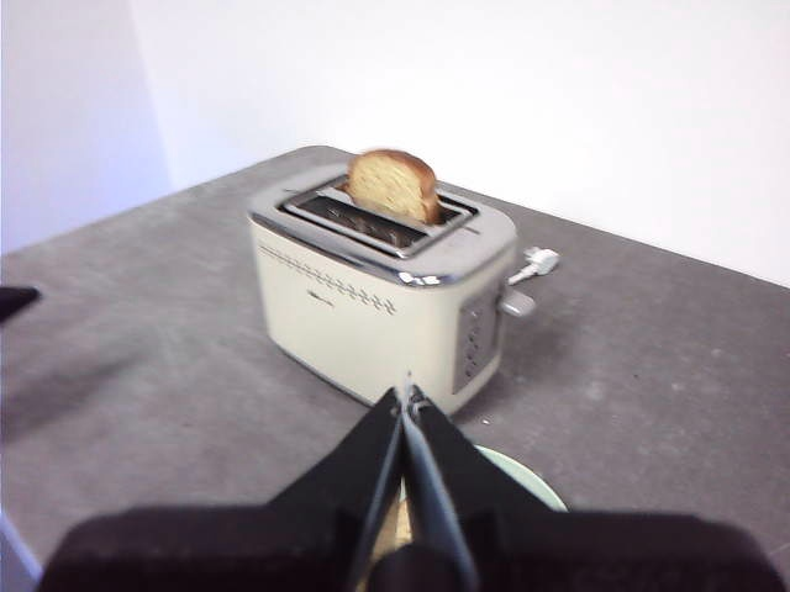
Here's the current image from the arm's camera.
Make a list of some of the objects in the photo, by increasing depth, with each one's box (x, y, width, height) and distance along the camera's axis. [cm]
1. cream toaster: [249, 163, 285, 250], 45.9 cm
2. bread slice: [346, 149, 95, 75], 50.4 cm
3. white power plug: [507, 247, 52, 39], 73.6 cm

